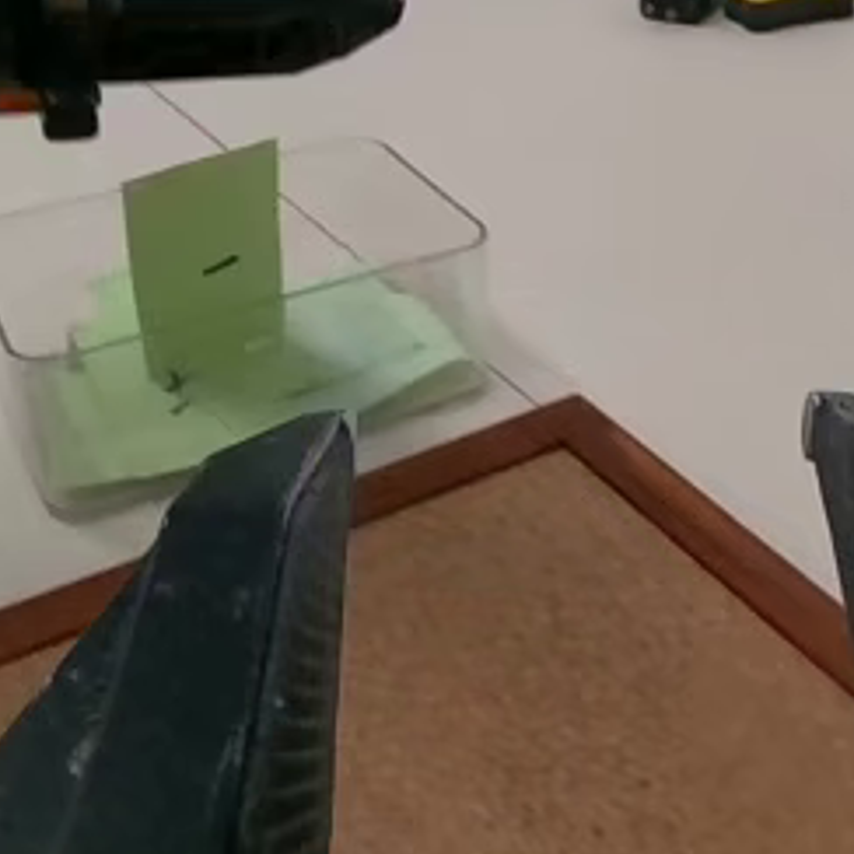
[INFO] true width of the green note at <208, 215>: 4.7cm
